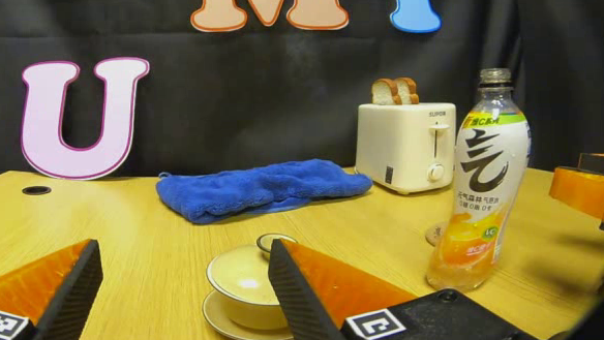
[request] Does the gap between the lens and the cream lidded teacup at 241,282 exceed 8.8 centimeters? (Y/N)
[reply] Y
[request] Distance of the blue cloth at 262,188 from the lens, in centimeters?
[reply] roughly 45 centimeters
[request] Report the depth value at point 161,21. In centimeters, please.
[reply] roughly 55 centimeters
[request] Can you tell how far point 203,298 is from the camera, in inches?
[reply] roughly 9 inches
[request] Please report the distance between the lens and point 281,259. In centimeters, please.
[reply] roughly 15 centimeters
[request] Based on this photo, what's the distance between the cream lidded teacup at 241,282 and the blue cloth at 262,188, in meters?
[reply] roughly 0.28 meters
